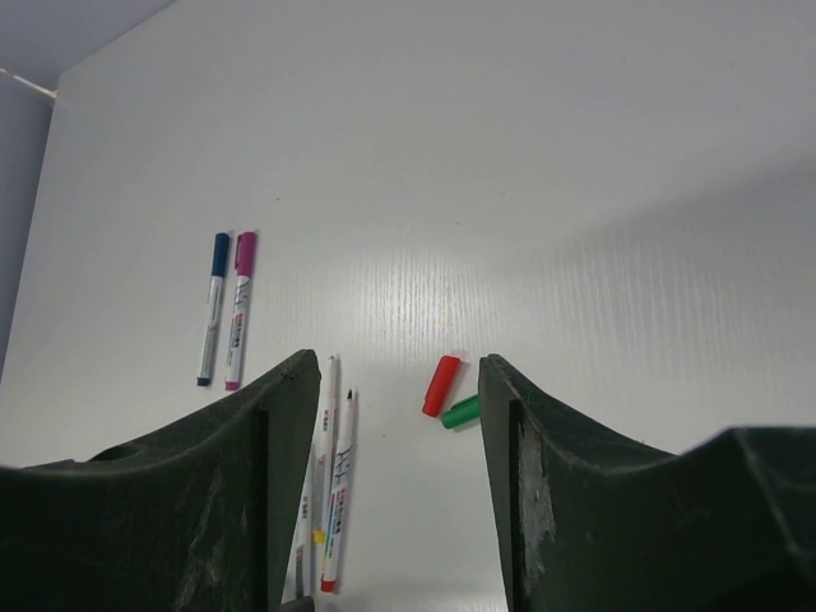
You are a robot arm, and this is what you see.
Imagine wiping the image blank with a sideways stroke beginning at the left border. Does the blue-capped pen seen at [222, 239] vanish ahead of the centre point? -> yes
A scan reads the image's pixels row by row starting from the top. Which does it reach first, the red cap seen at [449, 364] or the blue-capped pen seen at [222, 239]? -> the blue-capped pen
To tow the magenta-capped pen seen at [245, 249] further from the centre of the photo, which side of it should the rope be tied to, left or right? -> left
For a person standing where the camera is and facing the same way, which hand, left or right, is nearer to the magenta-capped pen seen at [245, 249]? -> left
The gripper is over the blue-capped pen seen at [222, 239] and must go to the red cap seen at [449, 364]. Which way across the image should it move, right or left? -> right
